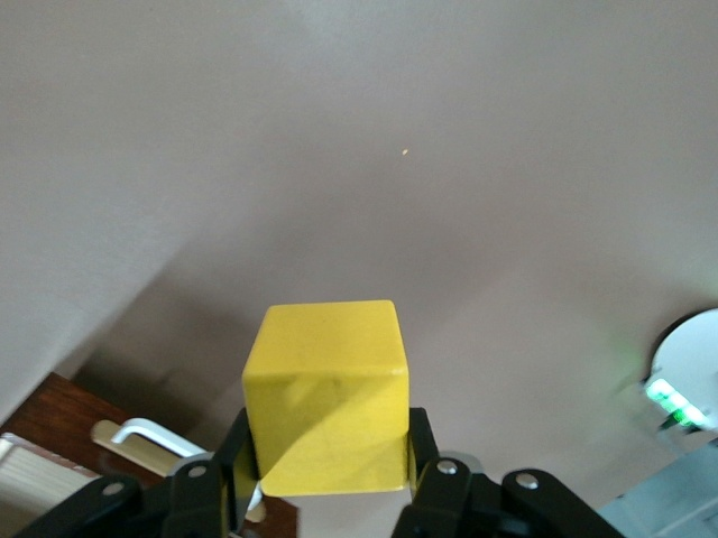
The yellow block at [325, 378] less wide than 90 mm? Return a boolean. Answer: true
